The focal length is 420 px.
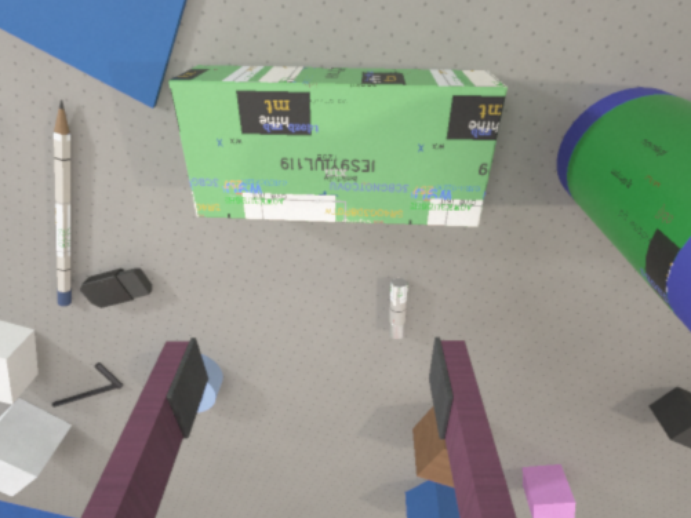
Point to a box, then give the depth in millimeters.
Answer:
(338,142), 185 millimeters

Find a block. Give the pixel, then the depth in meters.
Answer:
(11, 360), 0.298 meters

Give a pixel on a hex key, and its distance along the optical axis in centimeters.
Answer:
(95,391), 34.5 centimeters

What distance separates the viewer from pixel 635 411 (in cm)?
32.8

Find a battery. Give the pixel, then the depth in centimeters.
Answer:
(397,307), 27.0 centimeters

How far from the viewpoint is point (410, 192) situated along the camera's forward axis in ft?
0.643

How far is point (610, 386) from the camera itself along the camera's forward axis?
0.314 m

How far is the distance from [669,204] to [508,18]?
10.6 centimetres

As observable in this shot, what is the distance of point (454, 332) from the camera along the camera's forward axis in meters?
0.293

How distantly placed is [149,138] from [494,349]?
0.257 m

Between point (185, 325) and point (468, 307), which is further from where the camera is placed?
point (185, 325)

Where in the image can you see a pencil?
(62, 205)

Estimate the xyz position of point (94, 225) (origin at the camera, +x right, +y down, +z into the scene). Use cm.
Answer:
(-15.4, -2.1, 26.0)

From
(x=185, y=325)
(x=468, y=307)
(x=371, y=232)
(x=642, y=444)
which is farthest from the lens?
(x=642, y=444)

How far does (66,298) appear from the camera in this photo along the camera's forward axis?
0.939ft

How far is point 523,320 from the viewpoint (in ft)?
0.929

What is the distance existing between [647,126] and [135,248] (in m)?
0.275

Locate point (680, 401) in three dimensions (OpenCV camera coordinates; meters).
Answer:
(0.239, 0.102, 0.303)

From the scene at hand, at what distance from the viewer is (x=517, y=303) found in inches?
10.86

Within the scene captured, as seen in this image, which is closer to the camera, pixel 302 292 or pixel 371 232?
pixel 371 232

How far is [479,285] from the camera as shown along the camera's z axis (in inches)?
10.61

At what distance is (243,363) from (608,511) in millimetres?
381

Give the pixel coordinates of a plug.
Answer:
(116,287)
